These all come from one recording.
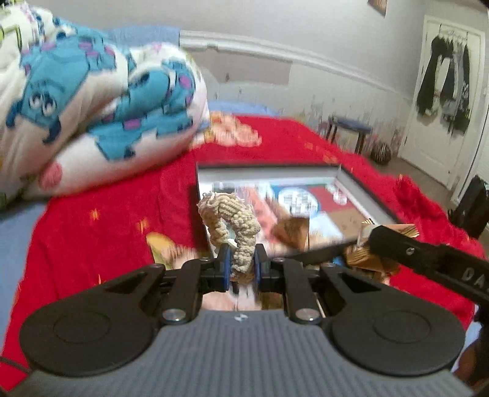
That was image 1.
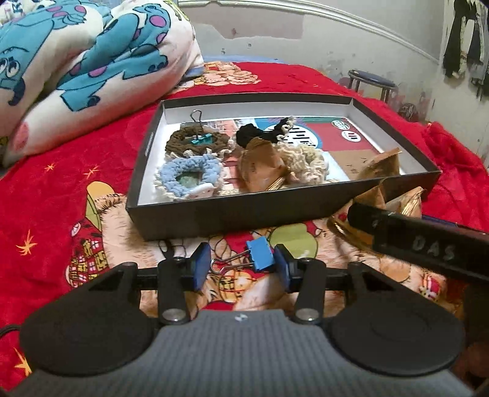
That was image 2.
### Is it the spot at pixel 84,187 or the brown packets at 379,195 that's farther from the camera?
The spot at pixel 84,187.

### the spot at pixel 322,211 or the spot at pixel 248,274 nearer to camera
The spot at pixel 248,274.

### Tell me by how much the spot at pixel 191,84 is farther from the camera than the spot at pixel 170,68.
~119 millimetres.

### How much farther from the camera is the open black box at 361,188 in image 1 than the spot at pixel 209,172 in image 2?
220 millimetres.

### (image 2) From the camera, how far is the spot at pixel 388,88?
~985 millimetres.

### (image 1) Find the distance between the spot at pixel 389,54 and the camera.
~1565 millimetres.

